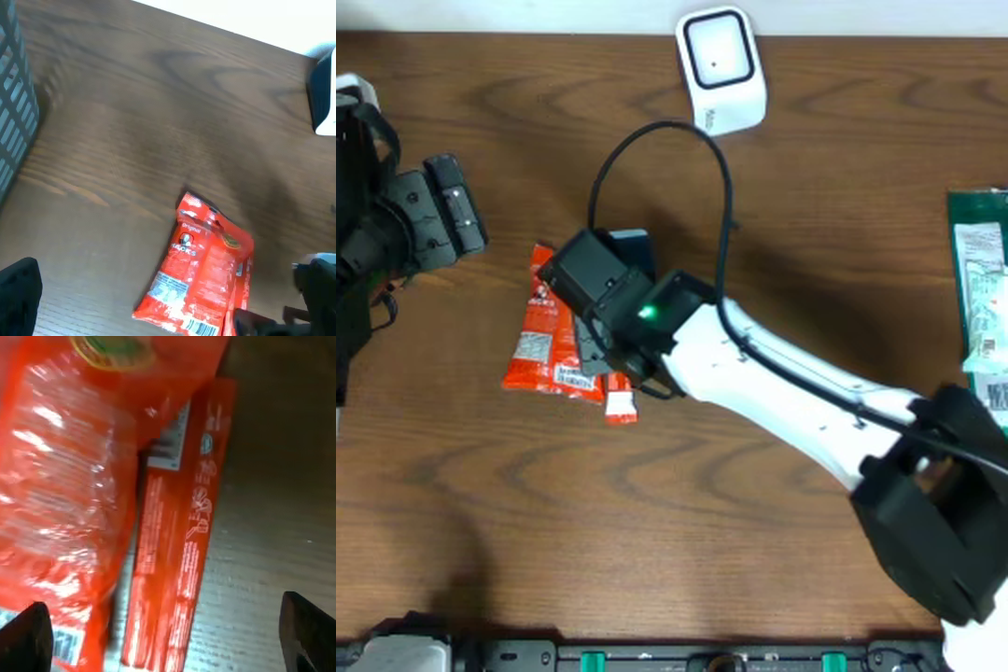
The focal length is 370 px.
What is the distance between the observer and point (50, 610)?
0.437 ft

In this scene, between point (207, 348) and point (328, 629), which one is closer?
point (328, 629)

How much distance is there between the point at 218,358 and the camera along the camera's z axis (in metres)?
0.138

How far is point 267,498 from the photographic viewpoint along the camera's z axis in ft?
0.505

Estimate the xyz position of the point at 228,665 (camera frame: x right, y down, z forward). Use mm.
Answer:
(26, 70, 163)

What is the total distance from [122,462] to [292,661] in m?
0.077

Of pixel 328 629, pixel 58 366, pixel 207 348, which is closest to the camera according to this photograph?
pixel 328 629

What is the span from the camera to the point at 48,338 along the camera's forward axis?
0.400ft

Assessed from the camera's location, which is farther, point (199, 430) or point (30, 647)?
point (199, 430)

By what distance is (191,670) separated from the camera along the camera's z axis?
0.164 meters

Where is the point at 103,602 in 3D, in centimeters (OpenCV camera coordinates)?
(-2.4, 3.6, 13.7)

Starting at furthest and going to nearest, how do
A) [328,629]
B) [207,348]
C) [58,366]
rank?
[207,348]
[58,366]
[328,629]

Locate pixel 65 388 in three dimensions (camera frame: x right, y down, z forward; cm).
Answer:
(-3.4, -3.8, 11.9)

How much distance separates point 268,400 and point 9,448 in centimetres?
10.1

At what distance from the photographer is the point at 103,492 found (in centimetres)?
12.6

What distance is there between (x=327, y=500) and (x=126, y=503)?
0.271 feet

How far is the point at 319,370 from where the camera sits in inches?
5.79

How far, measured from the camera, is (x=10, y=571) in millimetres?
130

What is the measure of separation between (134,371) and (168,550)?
0.070 metres

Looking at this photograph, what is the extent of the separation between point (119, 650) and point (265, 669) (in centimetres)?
6.3

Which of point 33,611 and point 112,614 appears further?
point 112,614

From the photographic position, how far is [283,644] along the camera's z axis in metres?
0.098

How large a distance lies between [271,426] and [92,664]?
0.389ft
